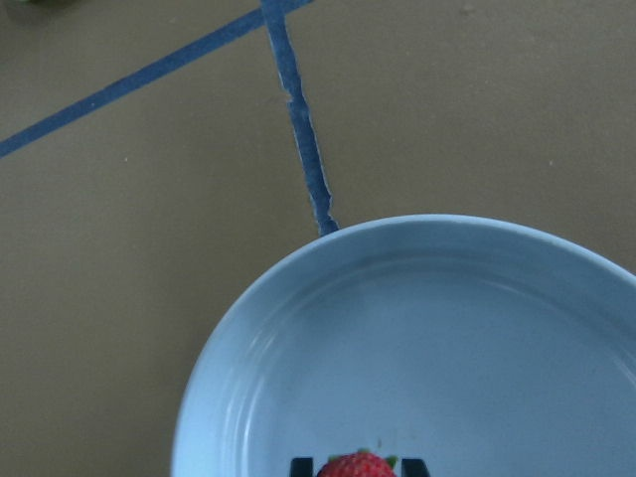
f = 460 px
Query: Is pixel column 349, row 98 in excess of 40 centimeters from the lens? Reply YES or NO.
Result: NO
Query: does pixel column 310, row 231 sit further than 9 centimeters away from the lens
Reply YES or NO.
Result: YES
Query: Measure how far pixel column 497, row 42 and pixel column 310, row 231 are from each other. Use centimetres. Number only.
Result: 10.7
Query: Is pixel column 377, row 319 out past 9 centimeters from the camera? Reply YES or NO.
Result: YES
